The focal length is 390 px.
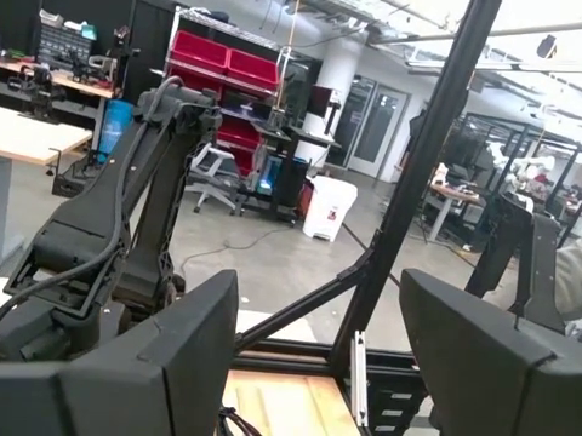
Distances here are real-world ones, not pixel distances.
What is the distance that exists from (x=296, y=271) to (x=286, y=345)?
2.49 metres

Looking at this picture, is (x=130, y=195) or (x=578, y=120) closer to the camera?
(x=130, y=195)

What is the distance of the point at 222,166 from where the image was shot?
13.267 ft

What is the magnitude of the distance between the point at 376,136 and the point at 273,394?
4.93 metres

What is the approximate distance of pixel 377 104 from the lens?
5.14 metres

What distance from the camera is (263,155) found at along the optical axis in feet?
13.71

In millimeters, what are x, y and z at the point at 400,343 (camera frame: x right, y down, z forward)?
(744, 852, 2655)

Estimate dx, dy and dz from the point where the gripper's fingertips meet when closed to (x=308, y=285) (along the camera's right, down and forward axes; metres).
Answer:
(0.127, 0.504, 2.945)

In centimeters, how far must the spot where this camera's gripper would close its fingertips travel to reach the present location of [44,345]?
31.3

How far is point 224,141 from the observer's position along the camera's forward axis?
4.28 metres

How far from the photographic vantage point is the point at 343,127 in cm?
513.5

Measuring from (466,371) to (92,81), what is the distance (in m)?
4.61

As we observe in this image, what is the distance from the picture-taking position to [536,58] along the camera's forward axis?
436.6cm

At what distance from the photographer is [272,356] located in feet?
2.33

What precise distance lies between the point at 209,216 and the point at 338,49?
8.756 feet

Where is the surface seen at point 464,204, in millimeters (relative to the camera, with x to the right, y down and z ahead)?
(2248, -180, 5082)

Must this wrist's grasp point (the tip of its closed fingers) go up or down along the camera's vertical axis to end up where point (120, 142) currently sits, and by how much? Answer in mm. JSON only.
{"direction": "up", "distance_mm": 102}

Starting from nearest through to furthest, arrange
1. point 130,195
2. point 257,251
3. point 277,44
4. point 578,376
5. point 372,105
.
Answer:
point 578,376 → point 130,195 → point 257,251 → point 277,44 → point 372,105

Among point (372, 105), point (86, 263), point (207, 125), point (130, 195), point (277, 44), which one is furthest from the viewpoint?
point (372, 105)

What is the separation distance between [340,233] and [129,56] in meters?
2.98

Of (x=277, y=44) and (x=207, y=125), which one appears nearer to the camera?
(x=207, y=125)

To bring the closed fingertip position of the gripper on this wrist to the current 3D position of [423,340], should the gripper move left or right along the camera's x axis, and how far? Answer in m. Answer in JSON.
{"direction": "right", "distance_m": 0.023}

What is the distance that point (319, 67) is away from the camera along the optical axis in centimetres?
481.0

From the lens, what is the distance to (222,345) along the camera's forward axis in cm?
8.9

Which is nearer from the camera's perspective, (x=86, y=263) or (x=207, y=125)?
(x=86, y=263)

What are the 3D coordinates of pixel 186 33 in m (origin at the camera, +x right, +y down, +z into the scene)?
(-1.129, -1.988, 4.205)

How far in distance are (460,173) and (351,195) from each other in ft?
6.13
